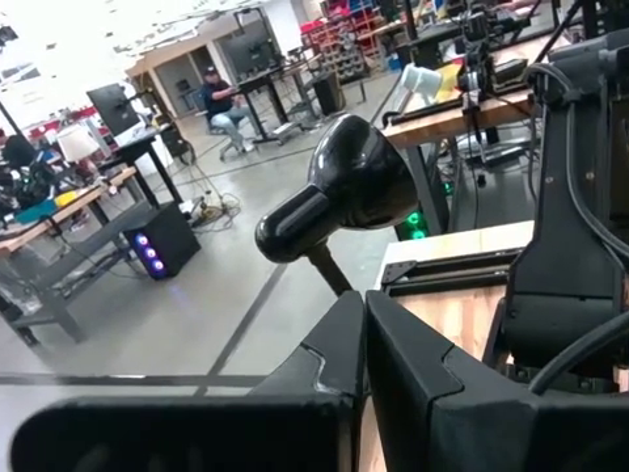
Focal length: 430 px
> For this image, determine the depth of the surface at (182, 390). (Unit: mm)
It's about 2203 millimeters away.
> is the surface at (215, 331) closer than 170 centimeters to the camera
no
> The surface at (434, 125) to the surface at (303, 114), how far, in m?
Around 5.099 meters, point to point.
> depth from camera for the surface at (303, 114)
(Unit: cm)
646.0 centimeters.
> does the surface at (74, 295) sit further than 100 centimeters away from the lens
yes
